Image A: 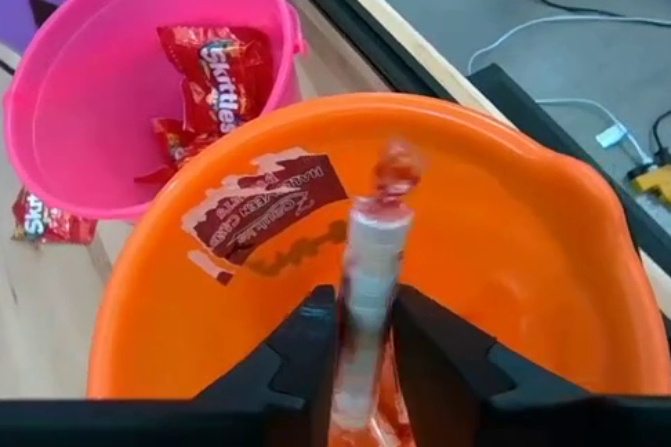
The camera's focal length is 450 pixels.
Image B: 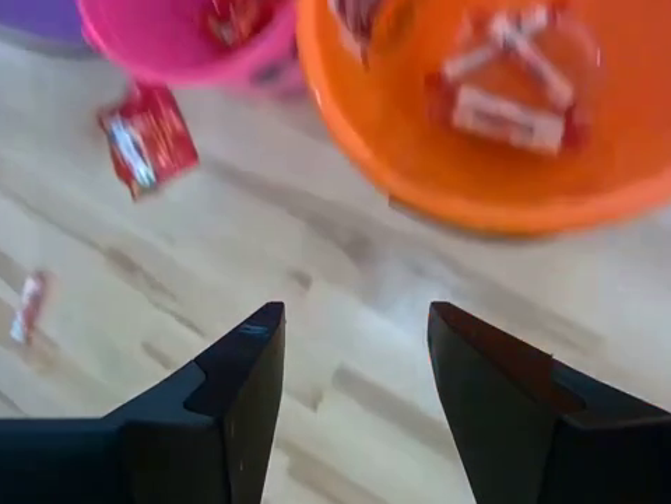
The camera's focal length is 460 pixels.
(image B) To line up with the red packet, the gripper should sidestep left.
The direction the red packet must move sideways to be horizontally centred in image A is right.
